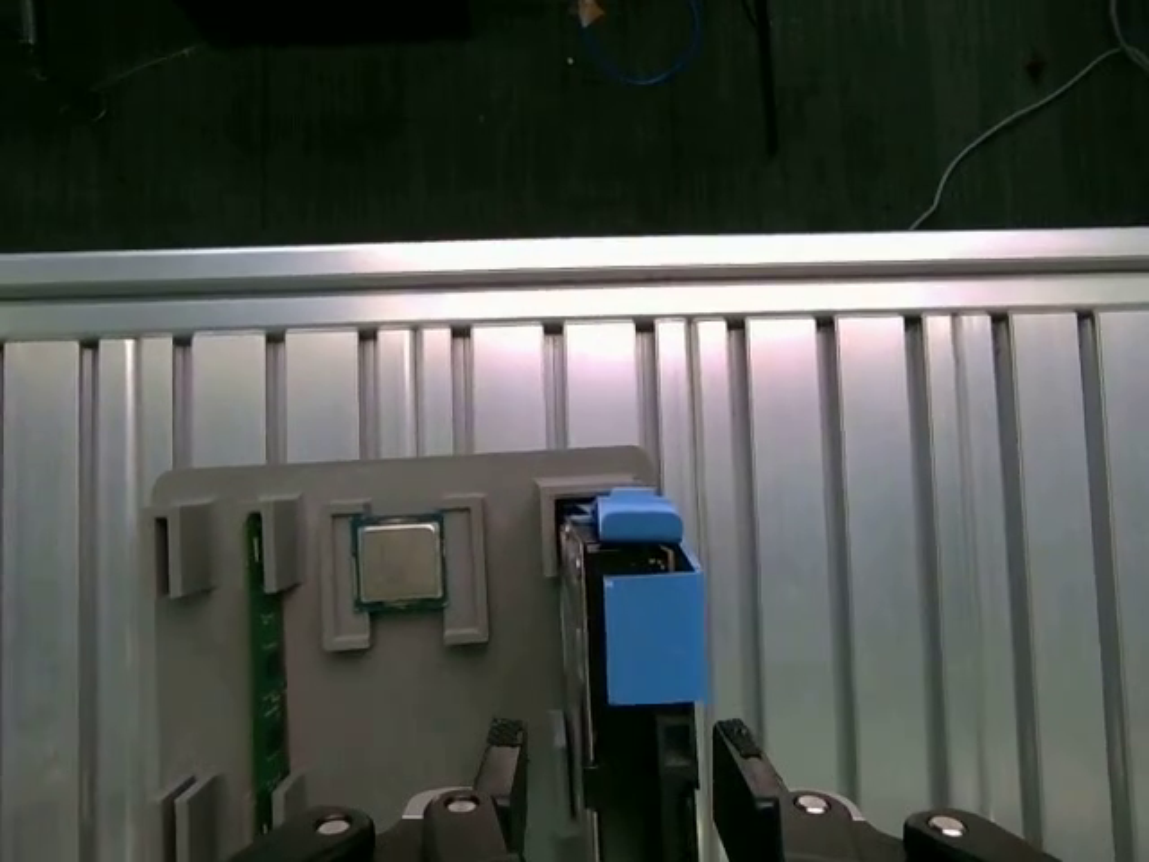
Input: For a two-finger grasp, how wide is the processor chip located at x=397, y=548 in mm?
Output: The processor chip located at x=397, y=548: about 34mm.
